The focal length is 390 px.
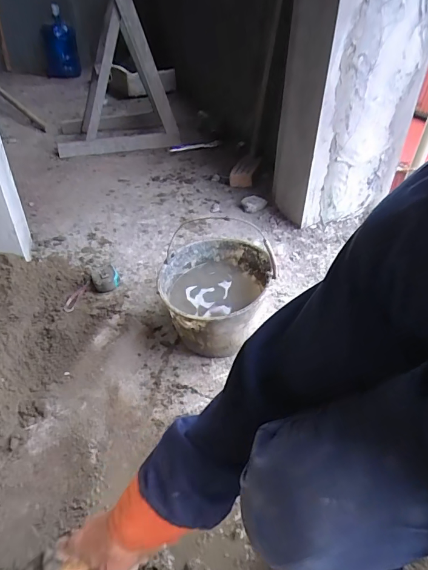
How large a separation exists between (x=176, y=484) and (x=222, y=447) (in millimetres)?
66

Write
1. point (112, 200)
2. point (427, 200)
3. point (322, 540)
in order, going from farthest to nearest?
point (112, 200), point (322, 540), point (427, 200)

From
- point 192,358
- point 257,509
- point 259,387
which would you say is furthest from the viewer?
point 192,358

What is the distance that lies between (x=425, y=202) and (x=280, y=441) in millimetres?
200

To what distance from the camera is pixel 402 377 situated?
0.876 feet

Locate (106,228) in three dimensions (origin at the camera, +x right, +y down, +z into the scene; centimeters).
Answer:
(-35.6, -18.7, 130.0)

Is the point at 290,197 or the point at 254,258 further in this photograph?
the point at 290,197

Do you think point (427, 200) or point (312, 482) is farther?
point (312, 482)

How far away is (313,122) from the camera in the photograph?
1190 mm

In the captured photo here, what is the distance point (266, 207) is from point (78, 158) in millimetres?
995

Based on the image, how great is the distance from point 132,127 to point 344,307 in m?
2.019

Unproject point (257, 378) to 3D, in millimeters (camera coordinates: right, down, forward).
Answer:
(44, 96, 403)

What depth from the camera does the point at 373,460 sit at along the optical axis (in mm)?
265

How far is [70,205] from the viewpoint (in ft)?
4.596

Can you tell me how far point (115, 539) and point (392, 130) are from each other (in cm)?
117.1

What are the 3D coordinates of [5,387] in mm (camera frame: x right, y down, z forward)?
(-393, 194, 743)

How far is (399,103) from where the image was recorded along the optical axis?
3.502 feet

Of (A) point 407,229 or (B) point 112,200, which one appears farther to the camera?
(B) point 112,200

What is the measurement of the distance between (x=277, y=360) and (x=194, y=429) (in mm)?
133

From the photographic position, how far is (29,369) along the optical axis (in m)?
0.800

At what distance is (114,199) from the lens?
1471 mm

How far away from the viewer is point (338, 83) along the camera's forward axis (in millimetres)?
977

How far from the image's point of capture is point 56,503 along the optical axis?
616mm
